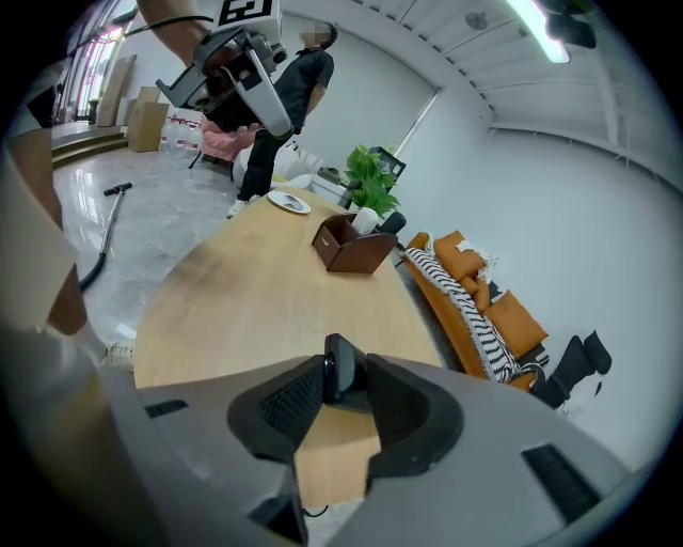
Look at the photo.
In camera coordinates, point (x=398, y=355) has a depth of 0.258 metres.
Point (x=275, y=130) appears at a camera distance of 0.132 metres.
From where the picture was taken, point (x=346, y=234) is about 0.372 metres away.
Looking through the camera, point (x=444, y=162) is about 1.928 metres away.
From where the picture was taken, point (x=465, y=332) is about 0.907 metres away.
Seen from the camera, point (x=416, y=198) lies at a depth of 2.288 metres.
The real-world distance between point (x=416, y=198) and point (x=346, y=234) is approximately 2.507 metres.
